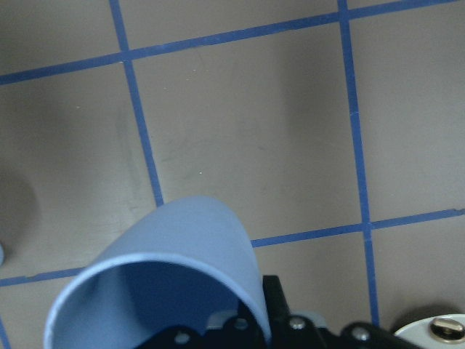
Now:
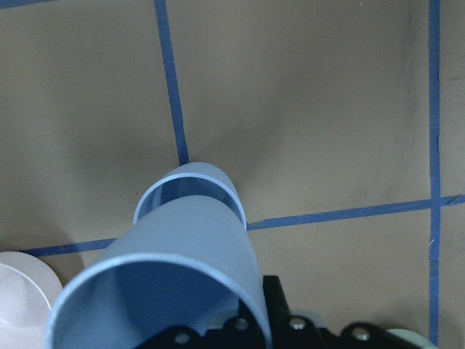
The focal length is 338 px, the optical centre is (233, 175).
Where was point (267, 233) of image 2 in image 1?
[39, 285]
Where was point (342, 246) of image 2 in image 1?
hidden
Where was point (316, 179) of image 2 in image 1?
[70, 242]
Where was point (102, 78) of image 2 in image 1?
out of view
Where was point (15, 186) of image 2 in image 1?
out of view
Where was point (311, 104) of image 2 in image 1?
[54, 184]
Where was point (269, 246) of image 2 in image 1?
[43, 295]
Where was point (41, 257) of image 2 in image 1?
out of view
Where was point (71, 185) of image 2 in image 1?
out of view
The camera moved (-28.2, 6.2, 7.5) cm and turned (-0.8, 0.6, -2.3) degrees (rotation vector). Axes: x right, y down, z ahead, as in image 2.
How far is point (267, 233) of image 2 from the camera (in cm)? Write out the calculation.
Same point in image 1: (39, 285)
Lens distortion: small
Without the rotation = (39, 285) rotated by (0.8, -0.6, 2.3) degrees = (31, 273)
Shift in x = 31 - 267 = -236 px
Pixels from centre = 31 - 233 = -202 px
Depth = (focal length * move right - pixels from centre * move ahead) / shift = (338 * (-28.2) - (-202) * 7.5) / (-236) = (-9531.6 - (-1515)) / (-236) = -8016.6 / (-236) = 34.0 cm
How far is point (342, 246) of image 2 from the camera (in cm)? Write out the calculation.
Same point in image 1: hidden, so can't triangulate
Estimated depth ~ 34.2 cm
